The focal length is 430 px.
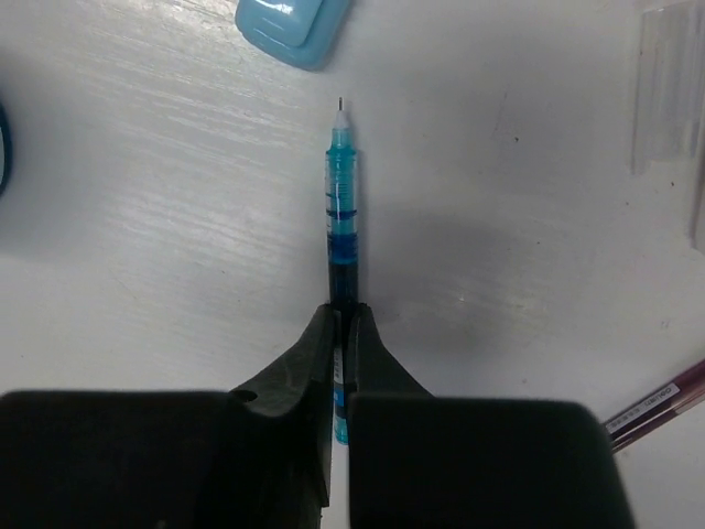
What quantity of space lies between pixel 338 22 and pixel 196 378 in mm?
129

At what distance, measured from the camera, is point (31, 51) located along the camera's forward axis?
117mm

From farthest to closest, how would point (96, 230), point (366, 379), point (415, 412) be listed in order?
point (96, 230) → point (366, 379) → point (415, 412)

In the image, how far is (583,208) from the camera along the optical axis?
13.3 cm

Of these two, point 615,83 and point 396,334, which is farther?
point 396,334

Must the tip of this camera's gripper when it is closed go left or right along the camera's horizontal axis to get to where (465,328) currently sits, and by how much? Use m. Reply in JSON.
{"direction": "right", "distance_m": 0.042}

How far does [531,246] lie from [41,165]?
0.153 meters

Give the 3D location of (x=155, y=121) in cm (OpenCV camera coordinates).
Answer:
(-5.9, -4.0, 12.4)

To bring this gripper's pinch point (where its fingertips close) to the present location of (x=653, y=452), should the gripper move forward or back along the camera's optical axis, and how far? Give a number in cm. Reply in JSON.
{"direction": "forward", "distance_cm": 2.4}

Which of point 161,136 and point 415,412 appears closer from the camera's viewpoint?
point 415,412

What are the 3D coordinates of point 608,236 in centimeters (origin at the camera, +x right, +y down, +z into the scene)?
(7.8, -0.8, 13.7)

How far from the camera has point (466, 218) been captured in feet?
0.442

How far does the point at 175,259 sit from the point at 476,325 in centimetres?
10.4

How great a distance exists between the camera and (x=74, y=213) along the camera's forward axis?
13.5cm

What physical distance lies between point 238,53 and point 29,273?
0.103m

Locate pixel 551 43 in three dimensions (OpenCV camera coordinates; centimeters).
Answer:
(5.1, -5.8, 11.5)

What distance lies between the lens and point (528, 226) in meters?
0.136

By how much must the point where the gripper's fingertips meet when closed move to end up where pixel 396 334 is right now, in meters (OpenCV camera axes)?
(0.018, 0.007, 0.003)

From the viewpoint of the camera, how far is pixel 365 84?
119 millimetres

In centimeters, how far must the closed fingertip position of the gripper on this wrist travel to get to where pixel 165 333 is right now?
6.4

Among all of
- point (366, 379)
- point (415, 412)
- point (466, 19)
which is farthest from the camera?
point (466, 19)

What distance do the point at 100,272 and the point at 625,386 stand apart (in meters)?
0.191

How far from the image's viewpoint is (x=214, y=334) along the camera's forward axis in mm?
153

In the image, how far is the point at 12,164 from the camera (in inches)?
5.07

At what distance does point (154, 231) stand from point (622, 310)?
0.519 feet

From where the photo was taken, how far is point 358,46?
0.116m

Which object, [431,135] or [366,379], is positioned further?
[431,135]
